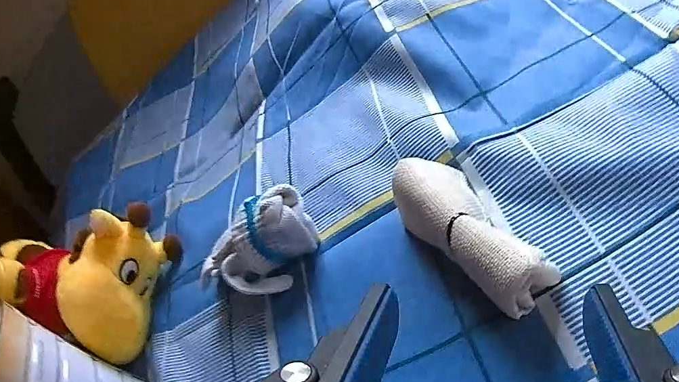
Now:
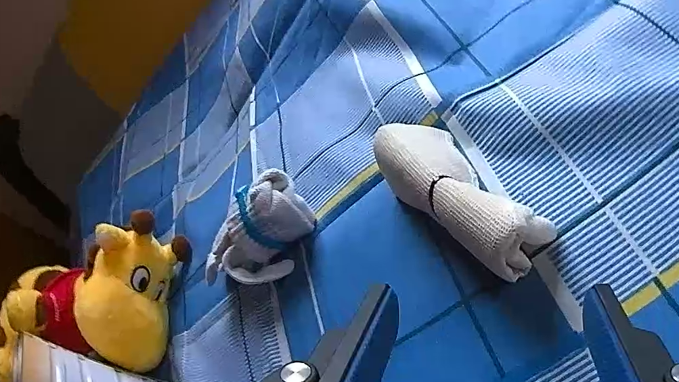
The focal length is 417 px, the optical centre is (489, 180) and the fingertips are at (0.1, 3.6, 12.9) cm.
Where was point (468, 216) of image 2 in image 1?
[485, 252]
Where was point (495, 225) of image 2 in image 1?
[511, 263]
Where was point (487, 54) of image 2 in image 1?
[504, 103]
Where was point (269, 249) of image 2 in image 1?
[271, 262]
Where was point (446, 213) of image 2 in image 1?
[463, 247]
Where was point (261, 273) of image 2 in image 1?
[259, 285]
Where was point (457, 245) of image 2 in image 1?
[466, 279]
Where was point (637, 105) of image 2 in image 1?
[643, 166]
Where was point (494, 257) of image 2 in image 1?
[504, 294]
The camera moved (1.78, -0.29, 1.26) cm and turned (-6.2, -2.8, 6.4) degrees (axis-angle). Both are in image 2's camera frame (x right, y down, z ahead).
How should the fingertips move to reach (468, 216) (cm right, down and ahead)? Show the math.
In image 1: (485, 252)
Lens distortion: small
With the camera's turn undone = (485, 252) rotated by (6.2, 2.8, -6.4) degrees = (511, 205)
Shift in x = 511 - 468 = 43 px
Pixels from centre = 511 - 489 = 22 px
Depth = (focal length * move right - pixels from centre * move ahead) / shift = (417 * 1.78 - 22 * 1.26) / 43 = (742.26 - 27.72) / 43 = 714.54 / 43 = 16.6 cm
Right of the camera = (x - centre x) * depth / focal length = (468 - 489) * 16.6 / 417 = -0.8 cm
Down from the camera = (y - centre y) * depth / focal length = (216 - 180) * 16.6 / 417 = 1.4 cm
From the fingertips = (right, down, depth) - fingertips = (-0.8, 1.4, 16.6) - (0.1, 3.6, 12.9) = (-0.9, -2.2, 3.7) cm
Would closing now pinch that exact spot? no
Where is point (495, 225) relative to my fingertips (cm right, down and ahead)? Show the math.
In image 1: (511, 263)
Lens distortion: small
With the camera's turn undone = (511, 263) rotated by (6.2, 2.8, -6.4) degrees = (538, 213)
Shift in x = 538 - 495 = 43 px
Pixels from centre = 538 - 489 = 49 px
Depth = (focal length * move right - pixels from centre * move ahead) / shift = (417 * 1.78 - 49 * 1.26) / 43 = (742.26 - 61.74) / 43 = 680.52 / 43 = 15.8 cm
Right of the camera = (x - centre x) * depth / focal length = (495 - 489) * 15.8 / 417 = 0.2 cm
Down from the camera = (y - centre y) * depth / focal length = (225 - 180) * 15.8 / 417 = 1.7 cm
From the fingertips = (right, down, depth) - fingertips = (0.2, 1.7, 15.8) - (0.1, 3.6, 12.9) = (0.1, -1.9, 2.9) cm
Would closing now pinch that exact spot? no
